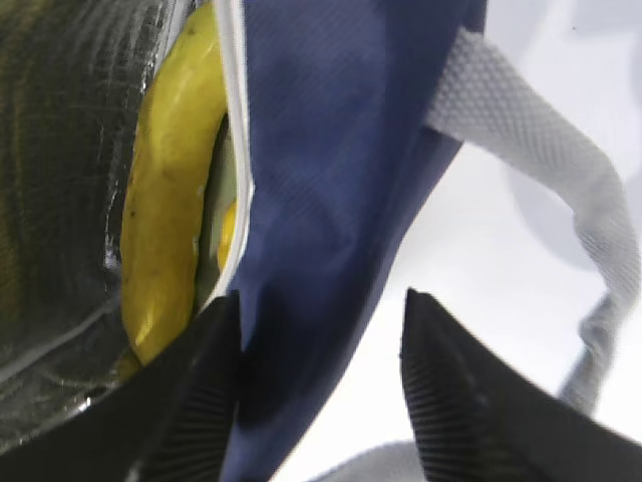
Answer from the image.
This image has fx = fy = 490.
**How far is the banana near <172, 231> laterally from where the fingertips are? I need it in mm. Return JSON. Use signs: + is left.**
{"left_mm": 71}

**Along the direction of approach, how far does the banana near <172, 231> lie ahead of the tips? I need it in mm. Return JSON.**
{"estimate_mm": 125}

